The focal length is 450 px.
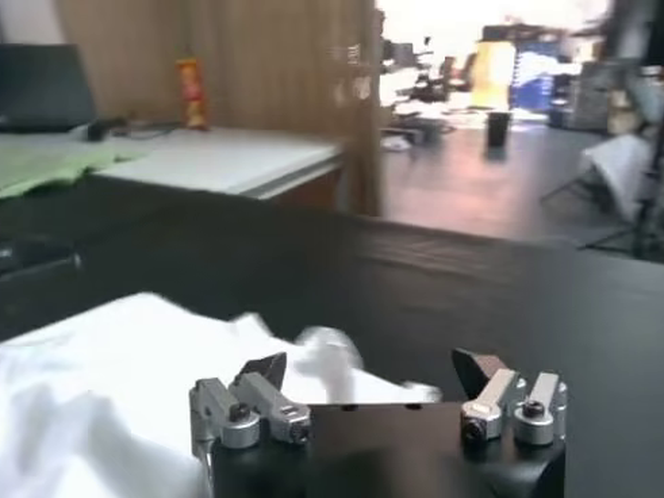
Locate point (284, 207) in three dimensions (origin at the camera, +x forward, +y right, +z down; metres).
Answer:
(0.674, -0.070, -0.062)

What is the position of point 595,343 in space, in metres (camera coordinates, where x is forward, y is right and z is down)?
(0.343, 0.211, 0.075)

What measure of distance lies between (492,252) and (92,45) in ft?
5.922

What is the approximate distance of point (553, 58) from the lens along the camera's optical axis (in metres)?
5.684

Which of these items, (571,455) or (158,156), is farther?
(158,156)

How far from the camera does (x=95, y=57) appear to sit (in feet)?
5.667

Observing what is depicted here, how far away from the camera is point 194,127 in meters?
1.438

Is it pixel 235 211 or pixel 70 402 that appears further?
pixel 235 211

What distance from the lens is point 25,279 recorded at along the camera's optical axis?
1.634 feet

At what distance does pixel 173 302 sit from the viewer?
1.441 ft

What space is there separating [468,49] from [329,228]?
6.155m

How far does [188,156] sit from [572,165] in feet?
12.970

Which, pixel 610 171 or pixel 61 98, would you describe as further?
pixel 610 171

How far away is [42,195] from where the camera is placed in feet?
2.661

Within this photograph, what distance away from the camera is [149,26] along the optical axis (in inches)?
63.42

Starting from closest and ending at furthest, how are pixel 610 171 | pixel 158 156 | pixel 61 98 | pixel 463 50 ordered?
1. pixel 158 156
2. pixel 61 98
3. pixel 610 171
4. pixel 463 50

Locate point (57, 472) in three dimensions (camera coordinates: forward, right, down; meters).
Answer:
(0.234, -0.143, 0.117)

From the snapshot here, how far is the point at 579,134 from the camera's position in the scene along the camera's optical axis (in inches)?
208.44

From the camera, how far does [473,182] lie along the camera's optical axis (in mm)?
3686

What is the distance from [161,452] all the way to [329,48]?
127.6cm

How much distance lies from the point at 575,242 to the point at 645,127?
146.9 centimetres

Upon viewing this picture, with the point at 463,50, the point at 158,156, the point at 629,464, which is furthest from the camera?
the point at 463,50

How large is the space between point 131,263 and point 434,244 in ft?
1.166
